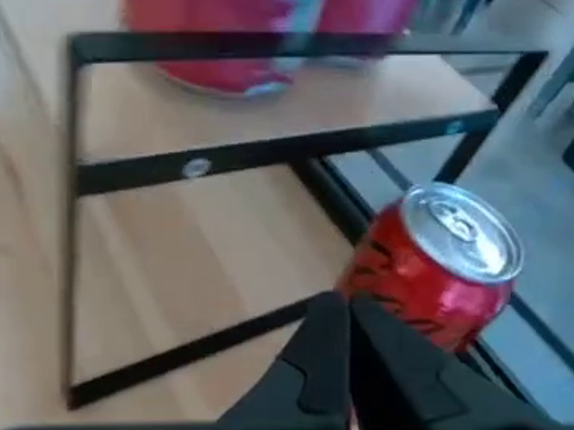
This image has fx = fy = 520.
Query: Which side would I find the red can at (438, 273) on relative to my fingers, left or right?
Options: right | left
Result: right
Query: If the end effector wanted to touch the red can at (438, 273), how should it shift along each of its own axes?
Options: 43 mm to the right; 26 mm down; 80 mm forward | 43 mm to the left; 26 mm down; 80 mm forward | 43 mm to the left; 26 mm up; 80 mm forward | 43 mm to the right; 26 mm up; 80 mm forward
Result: 43 mm to the right; 26 mm down; 80 mm forward
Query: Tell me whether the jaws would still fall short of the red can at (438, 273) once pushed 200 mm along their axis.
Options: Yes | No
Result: No
